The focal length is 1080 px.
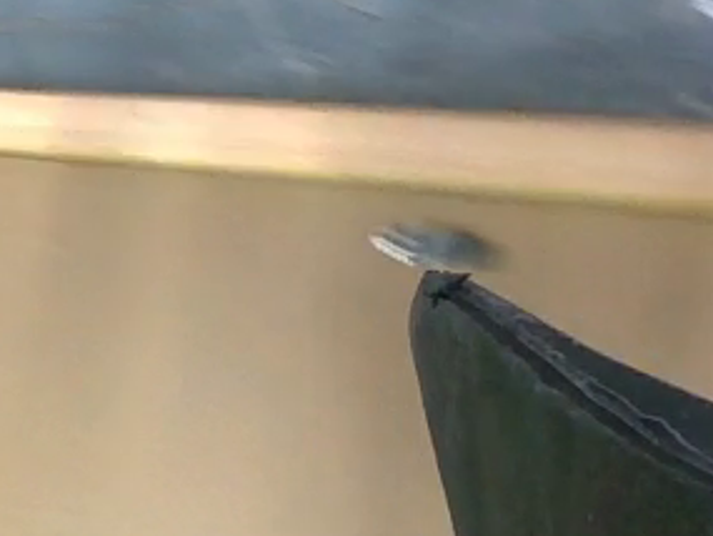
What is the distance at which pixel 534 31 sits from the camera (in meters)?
0.259

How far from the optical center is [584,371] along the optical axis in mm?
112

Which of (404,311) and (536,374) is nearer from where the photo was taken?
(536,374)

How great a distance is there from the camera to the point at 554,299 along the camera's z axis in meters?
0.256

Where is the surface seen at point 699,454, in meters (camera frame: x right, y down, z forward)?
(0.026, 0.014, 0.093)

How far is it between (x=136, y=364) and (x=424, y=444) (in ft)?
0.240

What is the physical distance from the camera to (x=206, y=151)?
0.273m

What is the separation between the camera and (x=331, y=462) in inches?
10.37

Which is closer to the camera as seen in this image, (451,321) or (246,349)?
(451,321)

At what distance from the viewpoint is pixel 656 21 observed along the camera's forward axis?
25.4cm

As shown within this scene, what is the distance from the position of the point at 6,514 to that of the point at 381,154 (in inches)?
5.33

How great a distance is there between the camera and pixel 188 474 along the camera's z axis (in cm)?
27.0

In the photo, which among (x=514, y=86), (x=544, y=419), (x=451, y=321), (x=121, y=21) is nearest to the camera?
(x=544, y=419)

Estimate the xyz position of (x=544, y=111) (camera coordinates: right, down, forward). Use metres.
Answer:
(0.041, -0.036, 0.258)

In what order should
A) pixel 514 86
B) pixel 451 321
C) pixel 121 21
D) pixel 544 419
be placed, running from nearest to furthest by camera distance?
pixel 544 419 → pixel 451 321 → pixel 514 86 → pixel 121 21

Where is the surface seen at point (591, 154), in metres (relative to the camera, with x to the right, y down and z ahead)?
(0.050, -0.026, 0.255)

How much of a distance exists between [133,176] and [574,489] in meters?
0.192

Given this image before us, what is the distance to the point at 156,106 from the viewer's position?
0.276 meters

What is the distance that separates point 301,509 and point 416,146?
90 millimetres

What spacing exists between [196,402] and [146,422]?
0.014m

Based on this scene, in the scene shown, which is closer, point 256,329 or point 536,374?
point 536,374

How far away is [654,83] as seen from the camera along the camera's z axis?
25.4 centimetres

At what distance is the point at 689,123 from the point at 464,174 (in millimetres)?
48
